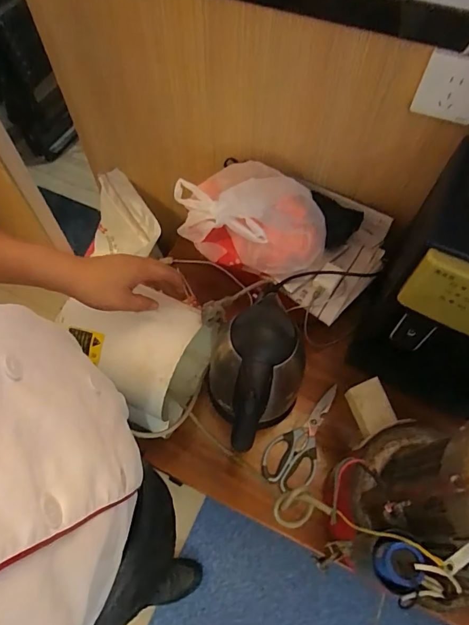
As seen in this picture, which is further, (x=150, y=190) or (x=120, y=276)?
(x=150, y=190)

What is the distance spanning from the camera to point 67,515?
27.0 centimetres

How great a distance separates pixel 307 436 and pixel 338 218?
1.338 ft

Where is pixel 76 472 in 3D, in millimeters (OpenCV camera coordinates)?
(-112, 113, 296)

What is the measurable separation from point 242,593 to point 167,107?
1.336 m

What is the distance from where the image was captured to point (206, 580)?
128.2 centimetres

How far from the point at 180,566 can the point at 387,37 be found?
137.4 centimetres

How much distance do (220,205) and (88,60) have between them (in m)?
0.481

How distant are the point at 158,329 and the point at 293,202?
13.25 inches

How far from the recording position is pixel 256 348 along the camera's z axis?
1.899 ft

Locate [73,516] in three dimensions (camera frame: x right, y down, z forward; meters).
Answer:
(-0.105, 0.133, 0.275)

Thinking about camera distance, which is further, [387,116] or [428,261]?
[387,116]

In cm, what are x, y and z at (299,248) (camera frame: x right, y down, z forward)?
(11.6, -11.6, 74.8)

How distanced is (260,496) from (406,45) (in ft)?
2.290

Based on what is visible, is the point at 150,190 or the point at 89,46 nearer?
the point at 89,46

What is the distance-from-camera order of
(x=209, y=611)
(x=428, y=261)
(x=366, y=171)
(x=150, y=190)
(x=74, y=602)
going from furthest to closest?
(x=209, y=611), (x=150, y=190), (x=366, y=171), (x=428, y=261), (x=74, y=602)

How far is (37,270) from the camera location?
0.493m

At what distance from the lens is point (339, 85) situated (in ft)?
2.180

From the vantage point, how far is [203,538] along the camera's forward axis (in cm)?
135.9

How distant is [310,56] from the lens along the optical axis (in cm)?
64.3

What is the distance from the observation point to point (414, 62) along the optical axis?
578mm

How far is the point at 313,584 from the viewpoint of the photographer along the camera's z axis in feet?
4.158

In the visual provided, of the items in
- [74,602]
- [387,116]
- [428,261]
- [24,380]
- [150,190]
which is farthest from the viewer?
[150,190]
